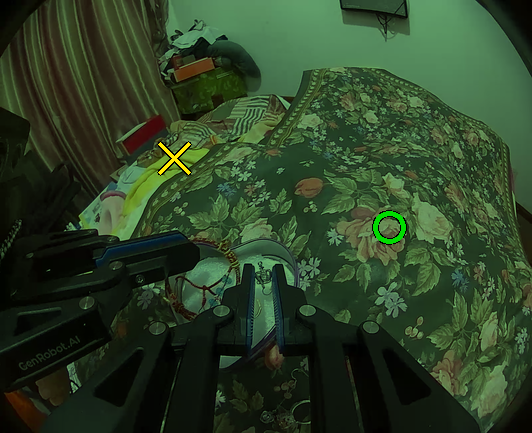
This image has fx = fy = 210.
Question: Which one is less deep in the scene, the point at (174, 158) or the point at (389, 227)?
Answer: point at (389, 227)

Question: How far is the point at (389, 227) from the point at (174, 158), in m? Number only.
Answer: 0.403

